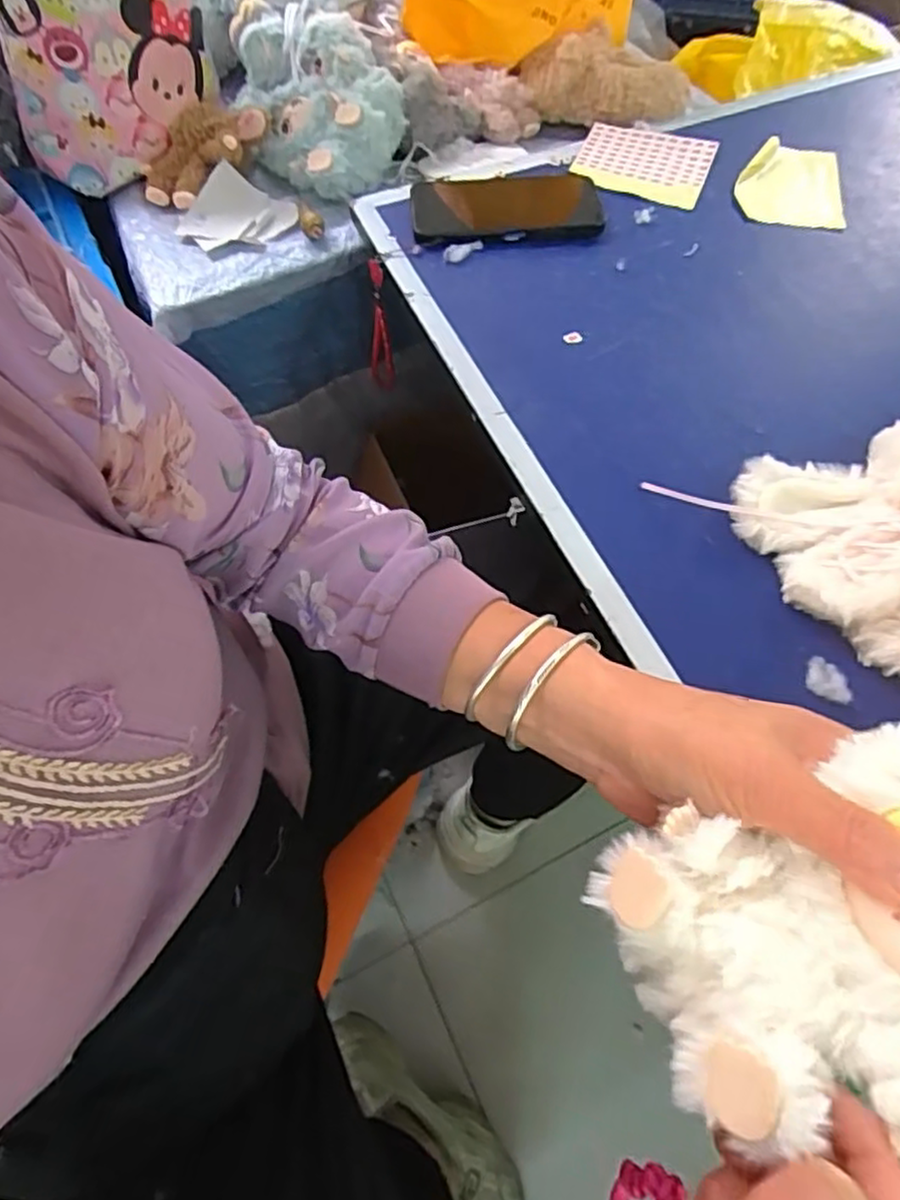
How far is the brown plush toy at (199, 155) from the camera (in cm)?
66.5
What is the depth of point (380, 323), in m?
0.656
